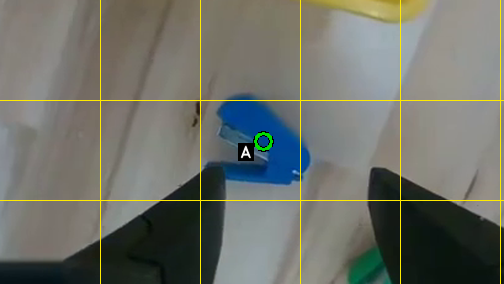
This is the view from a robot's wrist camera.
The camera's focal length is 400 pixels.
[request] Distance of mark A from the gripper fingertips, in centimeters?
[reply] About 4.0 cm
